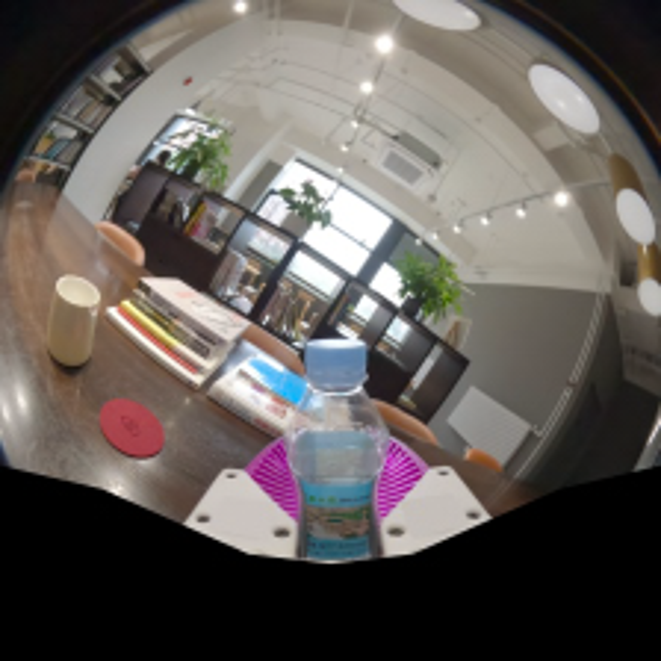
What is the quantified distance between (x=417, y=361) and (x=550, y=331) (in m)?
2.609

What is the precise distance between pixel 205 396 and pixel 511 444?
3.358 metres

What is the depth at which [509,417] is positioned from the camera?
2.606m

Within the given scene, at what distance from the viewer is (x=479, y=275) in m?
5.033

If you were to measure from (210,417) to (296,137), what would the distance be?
6654 millimetres

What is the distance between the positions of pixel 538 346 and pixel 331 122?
5604mm

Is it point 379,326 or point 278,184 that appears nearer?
point 379,326

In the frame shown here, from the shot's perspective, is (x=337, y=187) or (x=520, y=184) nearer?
(x=520, y=184)

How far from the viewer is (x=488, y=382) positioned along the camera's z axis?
341.8cm

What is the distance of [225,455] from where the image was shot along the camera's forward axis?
0.282 metres

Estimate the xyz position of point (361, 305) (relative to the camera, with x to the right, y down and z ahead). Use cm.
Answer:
(69.0, -55.7, 586.1)

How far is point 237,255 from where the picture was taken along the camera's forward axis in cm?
153.5

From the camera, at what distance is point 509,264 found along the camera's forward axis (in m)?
4.189

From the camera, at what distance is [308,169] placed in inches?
218.44

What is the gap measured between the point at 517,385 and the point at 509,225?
2.868 meters

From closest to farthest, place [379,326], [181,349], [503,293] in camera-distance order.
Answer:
[181,349] → [379,326] → [503,293]

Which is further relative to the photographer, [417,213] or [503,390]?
[417,213]

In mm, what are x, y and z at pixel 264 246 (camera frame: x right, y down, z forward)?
(-1506, -1871, 5457)

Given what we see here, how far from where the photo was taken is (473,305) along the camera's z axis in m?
4.779

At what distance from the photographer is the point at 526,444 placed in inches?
84.47

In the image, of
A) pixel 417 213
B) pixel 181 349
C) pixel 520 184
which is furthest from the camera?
pixel 417 213

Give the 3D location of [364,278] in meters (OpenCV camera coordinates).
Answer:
(0.798, -1.227, 6.113)

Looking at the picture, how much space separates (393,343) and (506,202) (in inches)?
154.02
